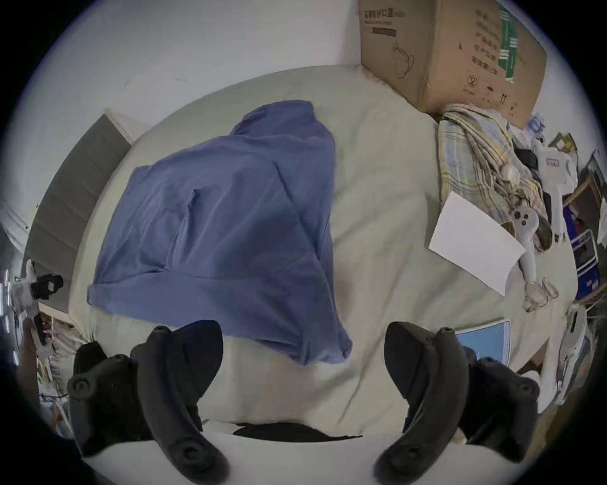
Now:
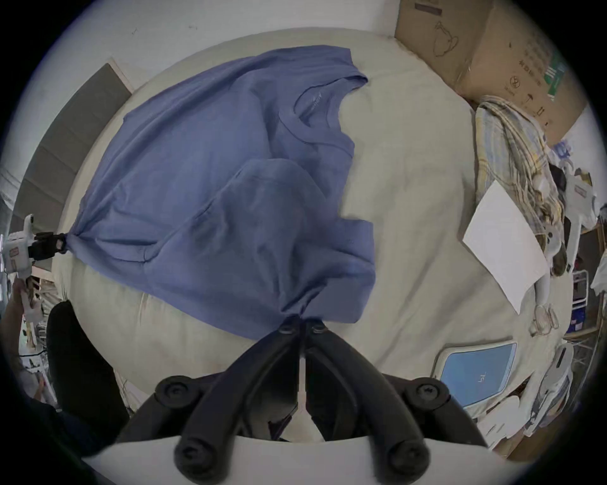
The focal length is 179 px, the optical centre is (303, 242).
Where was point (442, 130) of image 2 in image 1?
[415, 162]
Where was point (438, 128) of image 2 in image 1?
[411, 161]
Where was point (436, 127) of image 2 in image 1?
[409, 160]
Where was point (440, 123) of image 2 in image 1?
[413, 156]
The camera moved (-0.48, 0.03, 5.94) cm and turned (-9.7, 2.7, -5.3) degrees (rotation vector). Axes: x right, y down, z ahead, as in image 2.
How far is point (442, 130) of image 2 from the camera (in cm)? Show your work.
In image 1: (415, 162)
Lens distortion: too large to triangulate
Depth by eye ≈ 16.7 cm
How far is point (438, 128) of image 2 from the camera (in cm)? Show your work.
In image 1: (411, 161)
Lens distortion: too large to triangulate
Depth by eye ≈ 16.9 cm
